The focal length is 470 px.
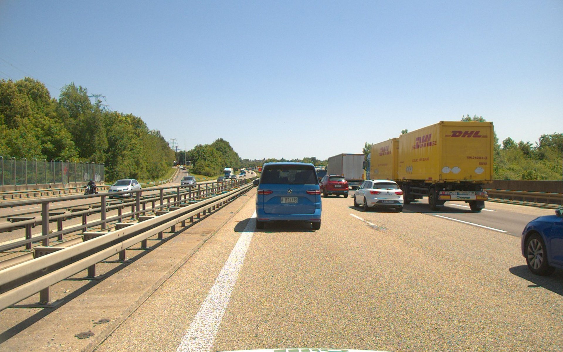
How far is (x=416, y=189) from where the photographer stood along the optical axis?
27738 mm

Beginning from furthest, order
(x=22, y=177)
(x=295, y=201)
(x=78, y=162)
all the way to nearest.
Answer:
(x=78, y=162) > (x=22, y=177) > (x=295, y=201)

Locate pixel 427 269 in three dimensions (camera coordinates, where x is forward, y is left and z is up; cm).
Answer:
(775, -231, -150)

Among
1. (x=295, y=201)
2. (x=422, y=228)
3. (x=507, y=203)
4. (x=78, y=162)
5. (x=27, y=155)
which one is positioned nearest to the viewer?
(x=295, y=201)

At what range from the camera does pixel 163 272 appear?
705 cm

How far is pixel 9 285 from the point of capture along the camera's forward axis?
3.80 metres

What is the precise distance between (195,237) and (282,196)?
2.84 metres

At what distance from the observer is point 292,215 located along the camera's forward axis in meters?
12.7

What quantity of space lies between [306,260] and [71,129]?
63790 millimetres

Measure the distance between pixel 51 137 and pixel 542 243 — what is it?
6307 cm

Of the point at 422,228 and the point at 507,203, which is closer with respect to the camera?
the point at 422,228

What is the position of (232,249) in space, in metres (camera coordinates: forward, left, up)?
(9.67, 1.09, -1.49)

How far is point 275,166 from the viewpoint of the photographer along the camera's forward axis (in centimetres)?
1293

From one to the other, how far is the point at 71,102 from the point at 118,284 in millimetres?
67235

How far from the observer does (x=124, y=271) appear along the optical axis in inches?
277

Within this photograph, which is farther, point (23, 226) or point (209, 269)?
point (23, 226)

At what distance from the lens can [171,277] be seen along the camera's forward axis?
698 cm

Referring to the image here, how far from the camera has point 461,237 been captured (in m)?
12.1

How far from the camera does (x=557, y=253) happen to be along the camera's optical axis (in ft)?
23.8

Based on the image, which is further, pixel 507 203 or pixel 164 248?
pixel 507 203

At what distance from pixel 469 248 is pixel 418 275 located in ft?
11.3

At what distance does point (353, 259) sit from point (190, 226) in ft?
19.1

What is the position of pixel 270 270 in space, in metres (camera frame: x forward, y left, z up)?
(7.58, 0.25, -1.48)
